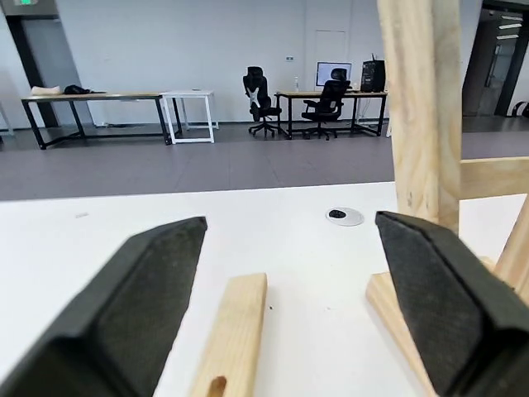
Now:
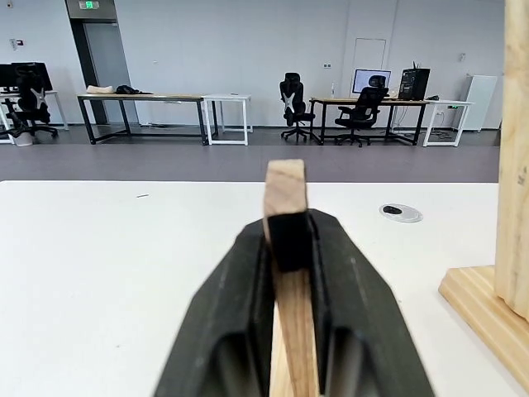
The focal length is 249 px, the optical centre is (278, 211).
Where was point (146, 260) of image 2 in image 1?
hidden
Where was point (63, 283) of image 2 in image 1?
out of view
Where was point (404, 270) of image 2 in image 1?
[338, 276]
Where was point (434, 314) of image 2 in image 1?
[358, 320]
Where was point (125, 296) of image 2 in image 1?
hidden
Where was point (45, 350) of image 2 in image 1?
out of view
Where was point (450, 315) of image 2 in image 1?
[372, 319]
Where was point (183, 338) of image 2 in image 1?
on the gripper
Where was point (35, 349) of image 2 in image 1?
out of view
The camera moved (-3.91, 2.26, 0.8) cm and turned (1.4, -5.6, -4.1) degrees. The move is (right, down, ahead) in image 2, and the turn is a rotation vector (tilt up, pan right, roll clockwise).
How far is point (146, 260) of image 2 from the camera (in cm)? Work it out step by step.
In image 1: hidden, so can't triangulate
Estimated depth ≈ 25.2 cm
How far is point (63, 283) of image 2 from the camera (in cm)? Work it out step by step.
In image 1: out of view, so can't triangulate
Estimated depth ≈ 22.5 cm
